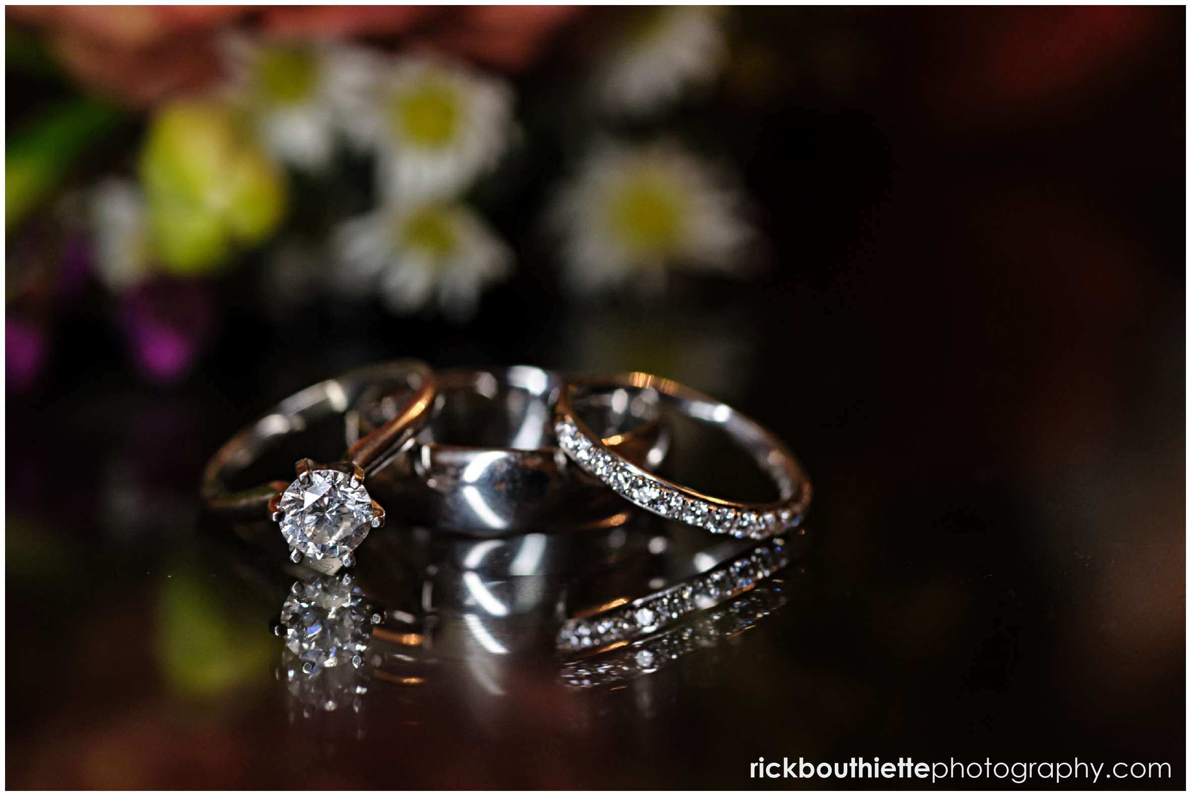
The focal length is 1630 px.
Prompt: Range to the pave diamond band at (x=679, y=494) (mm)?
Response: Approximately 116 mm.

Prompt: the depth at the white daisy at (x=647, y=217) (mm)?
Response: Approximately 180 mm.

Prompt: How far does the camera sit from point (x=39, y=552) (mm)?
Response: Approximately 116 mm.

